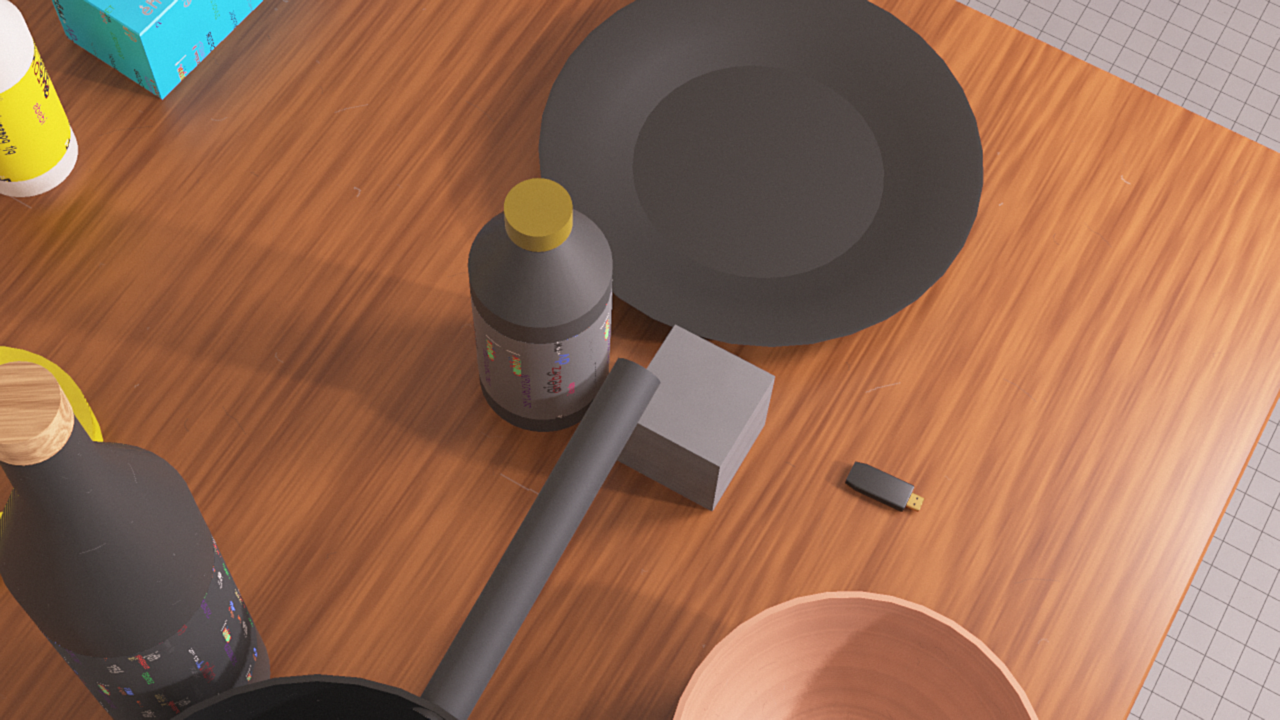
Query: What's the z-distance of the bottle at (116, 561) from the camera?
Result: 662 millimetres
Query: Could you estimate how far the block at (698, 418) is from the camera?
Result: 869 millimetres
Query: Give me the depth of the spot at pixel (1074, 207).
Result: 996 millimetres
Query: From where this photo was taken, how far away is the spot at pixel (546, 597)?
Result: 884 millimetres
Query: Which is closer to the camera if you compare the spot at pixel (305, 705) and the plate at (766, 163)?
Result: The spot at pixel (305, 705)
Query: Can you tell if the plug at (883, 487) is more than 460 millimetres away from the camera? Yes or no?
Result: Yes
